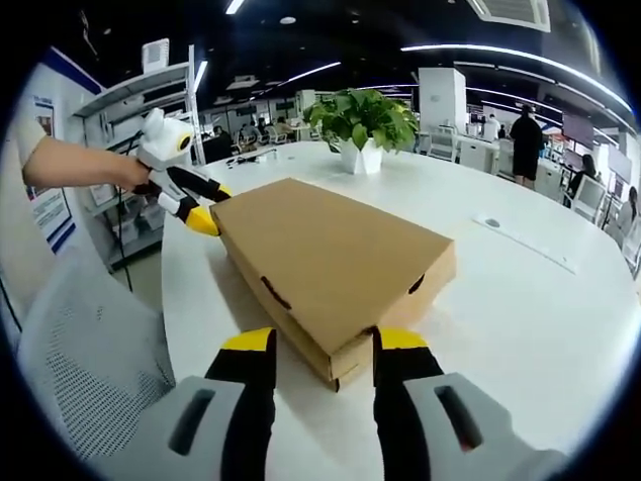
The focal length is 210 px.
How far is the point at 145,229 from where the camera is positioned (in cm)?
193.2

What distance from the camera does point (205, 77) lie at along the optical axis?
3590mm

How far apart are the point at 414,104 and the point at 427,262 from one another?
625.0cm

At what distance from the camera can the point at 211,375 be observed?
0.063 meters

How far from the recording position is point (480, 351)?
0.154 m

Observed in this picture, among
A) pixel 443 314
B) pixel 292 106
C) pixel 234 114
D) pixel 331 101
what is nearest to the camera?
pixel 443 314

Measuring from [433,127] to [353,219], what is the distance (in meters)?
5.618

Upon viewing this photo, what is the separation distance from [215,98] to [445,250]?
23.542 feet

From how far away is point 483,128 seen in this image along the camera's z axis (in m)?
3.502

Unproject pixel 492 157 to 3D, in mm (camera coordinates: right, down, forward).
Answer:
(2443, -1172, 2110)

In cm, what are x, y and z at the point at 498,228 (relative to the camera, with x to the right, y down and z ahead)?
(38.8, -2.3, 34.3)

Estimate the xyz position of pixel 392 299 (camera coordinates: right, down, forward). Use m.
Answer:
(0.044, 0.036, 0.122)

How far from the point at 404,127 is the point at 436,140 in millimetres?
2817

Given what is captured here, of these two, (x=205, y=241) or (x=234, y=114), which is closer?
(x=205, y=241)

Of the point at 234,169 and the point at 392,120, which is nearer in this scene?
the point at 392,120

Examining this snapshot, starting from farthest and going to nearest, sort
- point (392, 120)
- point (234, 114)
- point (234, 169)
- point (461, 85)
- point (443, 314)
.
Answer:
point (234, 114)
point (461, 85)
point (234, 169)
point (392, 120)
point (443, 314)

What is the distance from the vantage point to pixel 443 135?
99.18 inches

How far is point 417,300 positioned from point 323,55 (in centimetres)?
553.5

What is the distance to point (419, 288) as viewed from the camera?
13.6 centimetres

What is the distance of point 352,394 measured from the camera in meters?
0.149

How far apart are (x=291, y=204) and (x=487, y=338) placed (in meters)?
0.284

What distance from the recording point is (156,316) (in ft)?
0.720

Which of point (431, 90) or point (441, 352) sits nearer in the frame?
point (441, 352)
